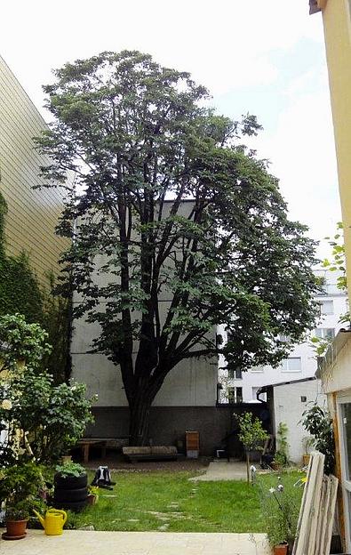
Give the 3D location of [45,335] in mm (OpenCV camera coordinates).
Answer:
(-1940, 871, 7312)

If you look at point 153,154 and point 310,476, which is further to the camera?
point 153,154

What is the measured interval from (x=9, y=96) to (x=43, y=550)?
38.3 ft

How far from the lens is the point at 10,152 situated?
44.4ft

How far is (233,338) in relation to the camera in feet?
48.8

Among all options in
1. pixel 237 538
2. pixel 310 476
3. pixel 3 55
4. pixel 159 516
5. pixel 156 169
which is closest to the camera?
pixel 310 476

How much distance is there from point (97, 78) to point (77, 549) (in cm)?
1411

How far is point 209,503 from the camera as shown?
869 cm

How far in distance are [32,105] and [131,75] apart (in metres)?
3.26

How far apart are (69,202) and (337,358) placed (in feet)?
45.6

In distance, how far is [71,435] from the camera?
669cm

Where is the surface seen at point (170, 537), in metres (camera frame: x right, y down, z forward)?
(-0.07, 3.38, 6.37)

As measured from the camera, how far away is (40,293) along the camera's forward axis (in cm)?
1504

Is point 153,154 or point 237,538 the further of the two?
point 153,154

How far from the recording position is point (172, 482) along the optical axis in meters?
11.3

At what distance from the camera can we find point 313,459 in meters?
4.46

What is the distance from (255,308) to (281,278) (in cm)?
202

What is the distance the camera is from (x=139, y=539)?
20.6ft

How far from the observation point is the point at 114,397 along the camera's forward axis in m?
17.9

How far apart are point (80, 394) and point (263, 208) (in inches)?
406

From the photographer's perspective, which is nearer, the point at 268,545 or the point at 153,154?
the point at 268,545

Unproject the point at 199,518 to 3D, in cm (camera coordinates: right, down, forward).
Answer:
(37, 376, 762)

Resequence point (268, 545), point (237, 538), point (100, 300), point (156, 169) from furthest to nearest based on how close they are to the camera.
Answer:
point (100, 300), point (156, 169), point (237, 538), point (268, 545)
